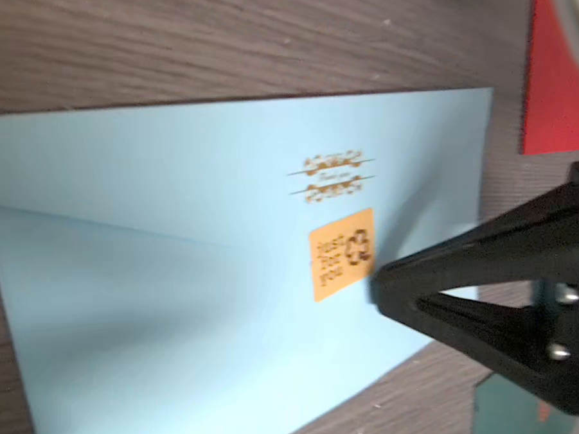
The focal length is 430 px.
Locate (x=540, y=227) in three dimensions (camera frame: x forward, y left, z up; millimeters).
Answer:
(152, -81, -4)

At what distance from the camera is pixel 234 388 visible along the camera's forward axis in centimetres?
13.6

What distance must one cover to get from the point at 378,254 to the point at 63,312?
125 millimetres

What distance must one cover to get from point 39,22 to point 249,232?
0.245ft

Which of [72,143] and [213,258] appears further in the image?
[213,258]

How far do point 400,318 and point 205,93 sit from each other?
11.3 cm

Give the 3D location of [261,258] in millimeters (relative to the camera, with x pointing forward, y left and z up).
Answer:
(141, 10, -13)

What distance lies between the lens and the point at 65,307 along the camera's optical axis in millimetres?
99

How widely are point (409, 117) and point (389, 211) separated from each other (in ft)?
0.122

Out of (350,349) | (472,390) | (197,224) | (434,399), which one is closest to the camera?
(197,224)

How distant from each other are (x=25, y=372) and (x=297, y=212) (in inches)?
3.67

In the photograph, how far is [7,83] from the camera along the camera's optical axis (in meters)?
0.089

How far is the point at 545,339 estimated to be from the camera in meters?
0.157

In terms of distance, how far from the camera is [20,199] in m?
0.091

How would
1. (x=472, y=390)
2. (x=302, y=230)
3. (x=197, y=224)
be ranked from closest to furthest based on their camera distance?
(x=197, y=224)
(x=302, y=230)
(x=472, y=390)

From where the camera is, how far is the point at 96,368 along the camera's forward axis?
10.5 centimetres

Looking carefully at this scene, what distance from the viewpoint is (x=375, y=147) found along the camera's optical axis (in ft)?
0.577

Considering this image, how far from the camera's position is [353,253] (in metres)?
0.172

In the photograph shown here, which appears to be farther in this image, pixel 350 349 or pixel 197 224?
pixel 350 349

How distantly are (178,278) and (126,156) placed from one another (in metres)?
0.035

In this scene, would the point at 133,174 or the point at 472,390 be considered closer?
the point at 133,174

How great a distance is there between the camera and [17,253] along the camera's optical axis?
9.1 centimetres

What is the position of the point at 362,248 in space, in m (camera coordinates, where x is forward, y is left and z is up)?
(0.176, -0.028, -0.012)
